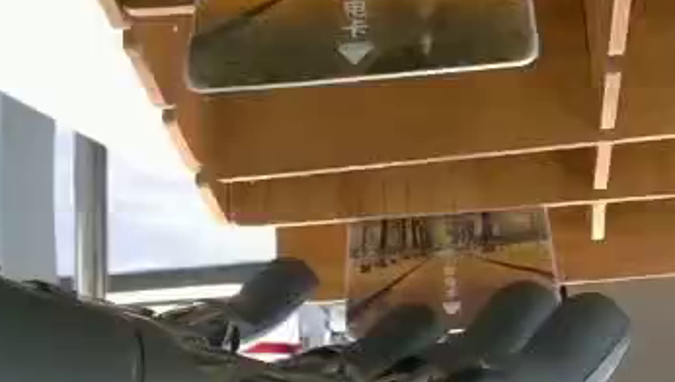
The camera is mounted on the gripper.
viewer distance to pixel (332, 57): 13.2 cm
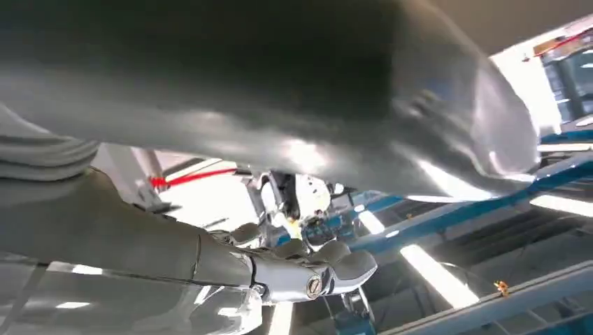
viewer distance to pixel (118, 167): 130.9 cm
